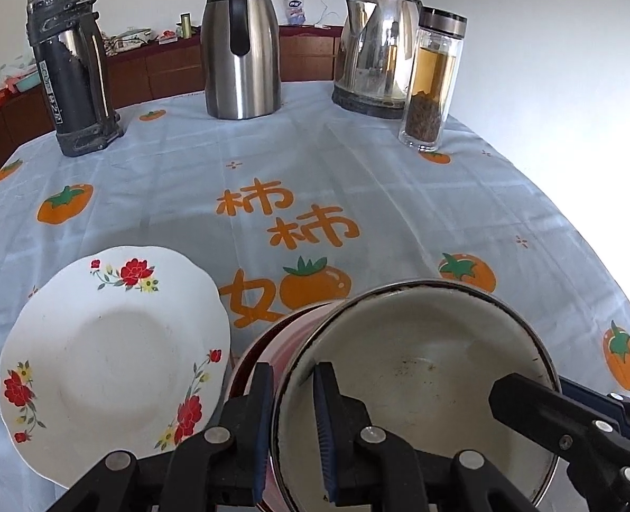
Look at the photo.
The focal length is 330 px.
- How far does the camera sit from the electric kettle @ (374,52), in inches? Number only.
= 18.8
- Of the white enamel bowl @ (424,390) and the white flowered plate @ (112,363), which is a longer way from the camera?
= white flowered plate
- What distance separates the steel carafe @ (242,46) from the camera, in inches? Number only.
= 15.1
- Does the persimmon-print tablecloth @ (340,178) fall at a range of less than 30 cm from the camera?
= No.
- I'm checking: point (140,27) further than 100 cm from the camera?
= Yes.
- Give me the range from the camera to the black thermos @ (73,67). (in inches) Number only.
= 13.0
